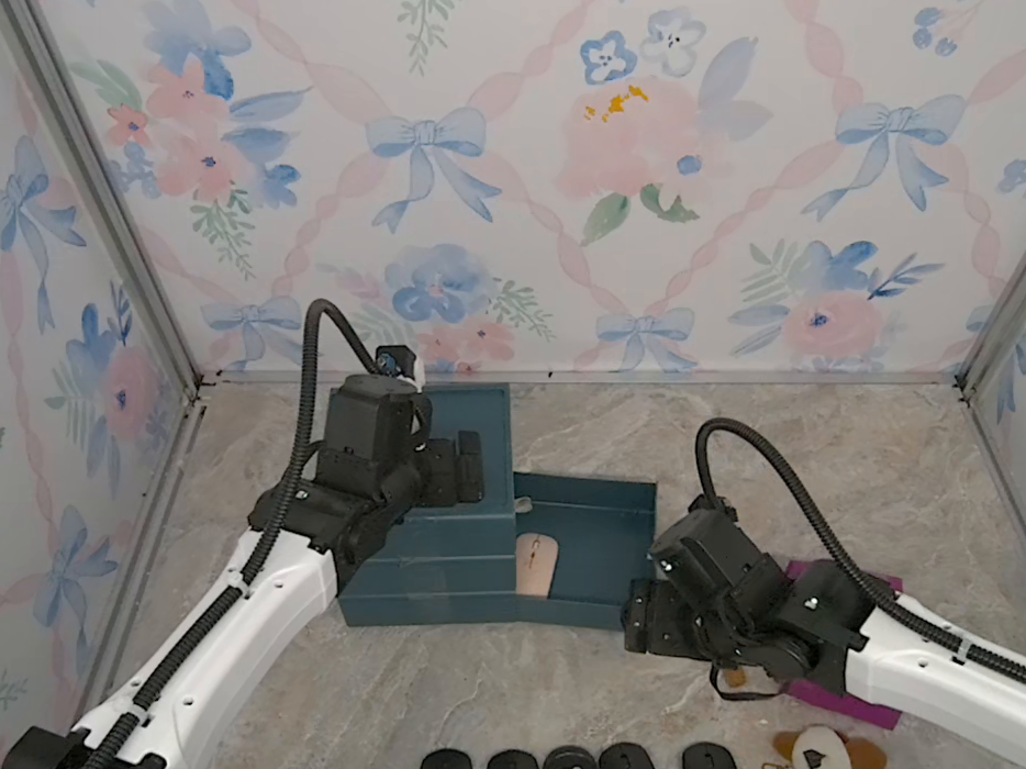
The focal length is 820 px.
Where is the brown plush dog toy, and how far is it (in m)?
(822, 764), 0.847 m
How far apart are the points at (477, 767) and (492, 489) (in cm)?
29.8
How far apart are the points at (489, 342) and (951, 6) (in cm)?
69.5
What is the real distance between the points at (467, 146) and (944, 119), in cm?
56.3
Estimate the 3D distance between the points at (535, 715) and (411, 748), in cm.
14.0
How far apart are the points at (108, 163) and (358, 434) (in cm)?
63.6
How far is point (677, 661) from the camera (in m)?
0.954
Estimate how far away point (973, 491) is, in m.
1.112
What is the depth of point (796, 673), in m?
0.562
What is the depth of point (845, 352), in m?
1.250
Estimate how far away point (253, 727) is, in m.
0.903
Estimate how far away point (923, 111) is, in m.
0.957
